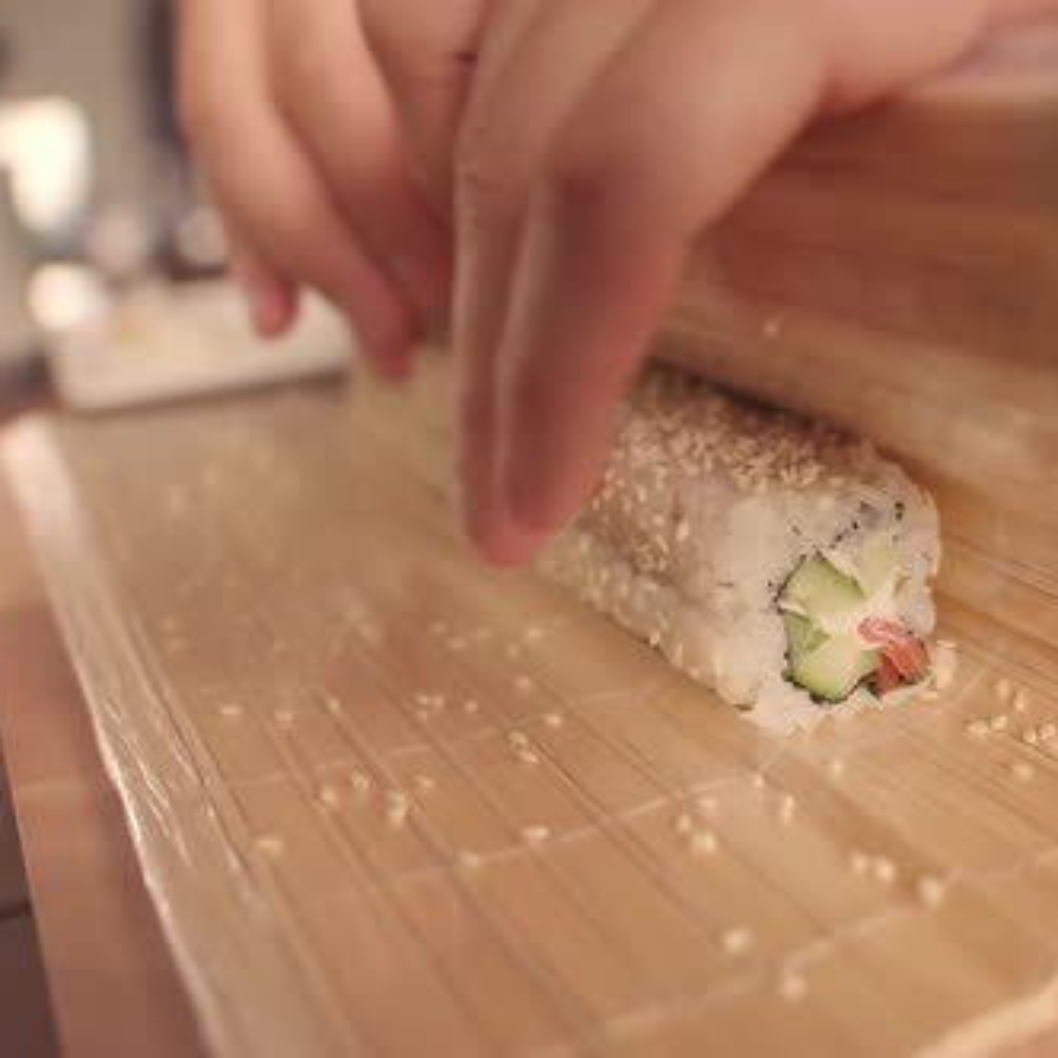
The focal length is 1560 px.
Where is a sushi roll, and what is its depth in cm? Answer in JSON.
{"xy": [760, 556], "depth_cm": 28.3}
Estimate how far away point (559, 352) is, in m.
0.230
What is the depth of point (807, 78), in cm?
21.3
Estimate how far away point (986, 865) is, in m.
0.235
